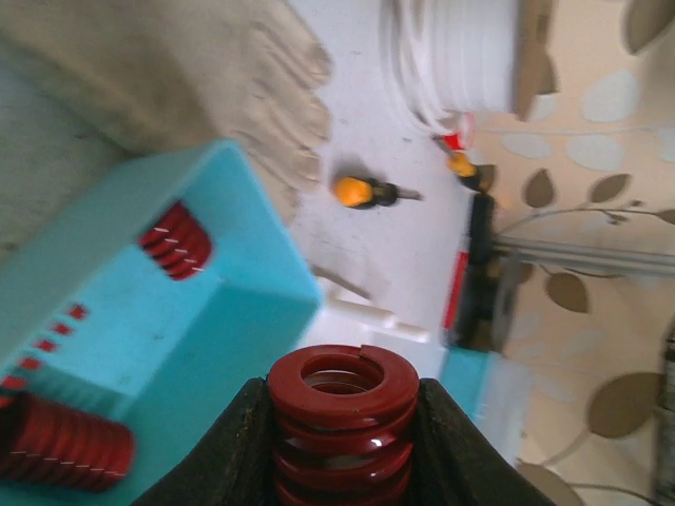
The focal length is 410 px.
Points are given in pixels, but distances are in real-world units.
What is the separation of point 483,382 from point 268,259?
53.3cm

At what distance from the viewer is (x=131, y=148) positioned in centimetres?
18.1

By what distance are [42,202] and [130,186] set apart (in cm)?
4.3

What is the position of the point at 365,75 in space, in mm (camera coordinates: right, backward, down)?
(19, -360, -161)

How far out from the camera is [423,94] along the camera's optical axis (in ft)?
1.326

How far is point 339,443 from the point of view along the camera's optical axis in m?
0.074

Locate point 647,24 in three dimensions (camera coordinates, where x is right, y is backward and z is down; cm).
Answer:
(32.2, -43.2, -24.8)

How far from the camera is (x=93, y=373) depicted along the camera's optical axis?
0.630ft

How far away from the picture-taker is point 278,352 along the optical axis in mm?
210

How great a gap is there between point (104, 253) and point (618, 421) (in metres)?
0.812

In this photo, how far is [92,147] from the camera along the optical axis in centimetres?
18.2

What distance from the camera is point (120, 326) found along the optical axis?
0.201 metres

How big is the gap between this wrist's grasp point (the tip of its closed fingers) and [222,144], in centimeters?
10.7

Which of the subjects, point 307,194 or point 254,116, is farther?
point 307,194

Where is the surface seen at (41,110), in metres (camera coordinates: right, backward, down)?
(-0.122, -0.164, -0.060)

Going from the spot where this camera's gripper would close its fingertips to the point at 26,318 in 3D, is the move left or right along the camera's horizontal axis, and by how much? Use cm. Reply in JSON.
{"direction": "left", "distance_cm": 9.1}

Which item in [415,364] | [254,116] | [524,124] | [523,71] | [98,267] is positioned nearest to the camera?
[98,267]

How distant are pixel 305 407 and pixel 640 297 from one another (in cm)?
87.9

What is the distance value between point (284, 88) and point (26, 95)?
13.3cm

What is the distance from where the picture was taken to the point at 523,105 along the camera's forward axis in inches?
15.54

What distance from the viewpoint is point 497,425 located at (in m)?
0.611

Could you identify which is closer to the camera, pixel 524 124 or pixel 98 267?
pixel 98 267

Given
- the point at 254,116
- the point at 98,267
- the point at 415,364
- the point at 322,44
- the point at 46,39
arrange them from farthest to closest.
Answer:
the point at 415,364
the point at 322,44
the point at 254,116
the point at 46,39
the point at 98,267

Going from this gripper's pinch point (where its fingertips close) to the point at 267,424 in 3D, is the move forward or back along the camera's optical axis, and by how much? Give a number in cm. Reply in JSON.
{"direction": "back", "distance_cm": 2.0}

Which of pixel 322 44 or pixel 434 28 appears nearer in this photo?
pixel 322 44

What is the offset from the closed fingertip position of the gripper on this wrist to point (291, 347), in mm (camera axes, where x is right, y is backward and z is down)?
(-28, -115, 12)

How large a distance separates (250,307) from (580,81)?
1.700ft
